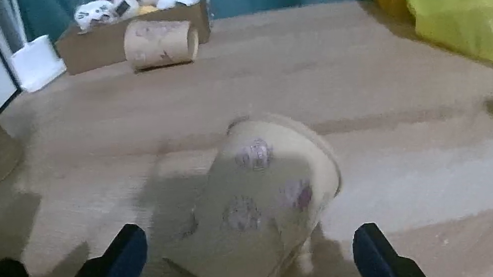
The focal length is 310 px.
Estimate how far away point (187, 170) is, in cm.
23.6
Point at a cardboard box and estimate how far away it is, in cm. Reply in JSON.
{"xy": [97, 49], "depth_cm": 42.5}
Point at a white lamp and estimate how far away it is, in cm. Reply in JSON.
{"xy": [36, 64], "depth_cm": 45.8}
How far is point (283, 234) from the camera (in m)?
0.129
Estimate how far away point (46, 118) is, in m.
0.362
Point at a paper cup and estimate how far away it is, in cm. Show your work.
Location: (274, 174)
Edge pixels: (208, 175), (308, 236)
Apparent size = √((308 − 208)² + (236 − 175)²) = 117 px
Physical size ≈ 5.6 cm
Distance from the camera = focal length × physical size / apparent size = 310 × 5.6 / 117 = 14.8 cm
